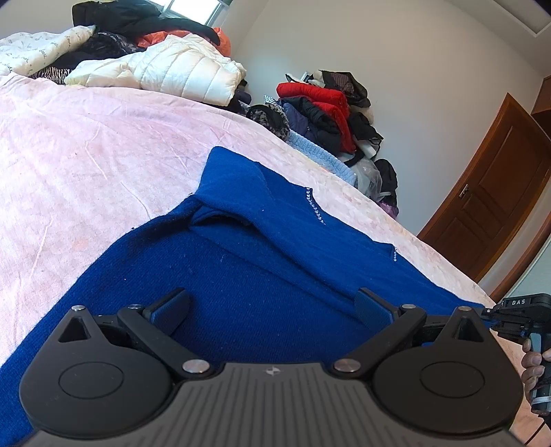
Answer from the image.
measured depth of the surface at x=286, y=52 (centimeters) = 215
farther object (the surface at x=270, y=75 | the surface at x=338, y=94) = surface at x=270, y=75
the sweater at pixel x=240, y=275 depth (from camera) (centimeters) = 17
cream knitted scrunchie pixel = not found
